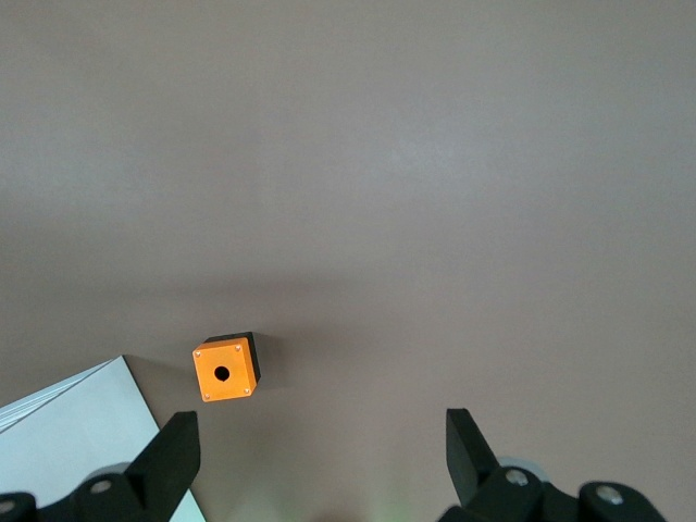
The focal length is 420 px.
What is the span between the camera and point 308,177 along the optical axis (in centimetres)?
61.4

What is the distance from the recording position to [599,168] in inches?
23.73

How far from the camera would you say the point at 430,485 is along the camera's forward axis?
677 mm

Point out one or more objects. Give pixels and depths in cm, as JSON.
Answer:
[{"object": "cabinet", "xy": [65, 435], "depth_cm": 48.9}, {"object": "orange box", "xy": [225, 370], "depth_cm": 60.3}]

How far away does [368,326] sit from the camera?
643 mm

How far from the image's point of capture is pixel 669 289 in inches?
24.57

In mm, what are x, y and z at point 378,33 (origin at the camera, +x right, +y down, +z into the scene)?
(40, -321, 584)

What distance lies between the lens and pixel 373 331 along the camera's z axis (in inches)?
25.34

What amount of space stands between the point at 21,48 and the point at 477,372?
32.33 inches

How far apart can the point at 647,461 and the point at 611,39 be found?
2.103 ft

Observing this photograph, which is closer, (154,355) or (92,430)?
(92,430)

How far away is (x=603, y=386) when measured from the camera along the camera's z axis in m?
0.647

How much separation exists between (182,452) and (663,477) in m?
0.817

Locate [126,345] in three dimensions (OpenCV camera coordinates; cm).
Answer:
(-35.0, 12.9, 65.4)

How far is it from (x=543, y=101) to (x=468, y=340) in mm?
364

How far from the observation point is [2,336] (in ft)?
2.149

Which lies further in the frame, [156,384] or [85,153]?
[156,384]

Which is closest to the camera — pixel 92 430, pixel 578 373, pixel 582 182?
pixel 92 430
